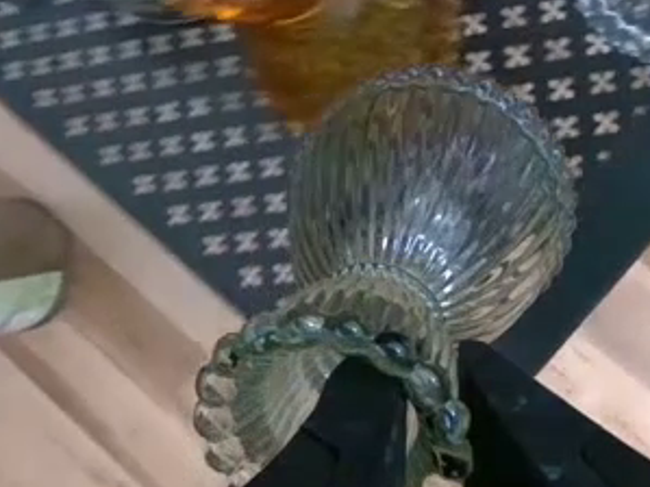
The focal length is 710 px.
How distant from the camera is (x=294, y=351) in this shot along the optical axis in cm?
9.5

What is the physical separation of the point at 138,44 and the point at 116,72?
0.012 m

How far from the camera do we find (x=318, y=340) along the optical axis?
0.092 m

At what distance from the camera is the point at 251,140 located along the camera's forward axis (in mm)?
223

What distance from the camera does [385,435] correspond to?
72 millimetres

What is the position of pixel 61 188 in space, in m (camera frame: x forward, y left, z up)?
(0.402, 0.145, 0.031)

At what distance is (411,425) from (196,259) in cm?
15.7

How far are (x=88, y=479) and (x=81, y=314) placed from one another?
0.095 m

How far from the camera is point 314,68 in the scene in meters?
0.189

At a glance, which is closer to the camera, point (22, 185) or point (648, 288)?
point (648, 288)

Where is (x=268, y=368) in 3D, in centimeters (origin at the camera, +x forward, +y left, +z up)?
(9.6, 0.7, -1.7)

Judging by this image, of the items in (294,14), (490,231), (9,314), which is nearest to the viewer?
(490,231)

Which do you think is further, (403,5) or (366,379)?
(403,5)

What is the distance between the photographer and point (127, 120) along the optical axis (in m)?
0.236

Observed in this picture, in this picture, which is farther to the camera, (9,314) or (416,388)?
(9,314)

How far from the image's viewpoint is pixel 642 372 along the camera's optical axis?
316 mm

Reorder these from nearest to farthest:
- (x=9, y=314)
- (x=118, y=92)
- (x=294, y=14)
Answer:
(x=294, y=14), (x=118, y=92), (x=9, y=314)

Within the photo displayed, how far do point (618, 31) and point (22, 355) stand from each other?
0.363 m

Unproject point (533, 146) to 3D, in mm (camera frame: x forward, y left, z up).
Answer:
(129, -39, 18)

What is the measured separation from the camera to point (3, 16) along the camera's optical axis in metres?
0.248

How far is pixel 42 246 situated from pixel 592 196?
293 mm

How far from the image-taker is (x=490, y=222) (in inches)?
4.66

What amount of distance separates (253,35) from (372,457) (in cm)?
15.1
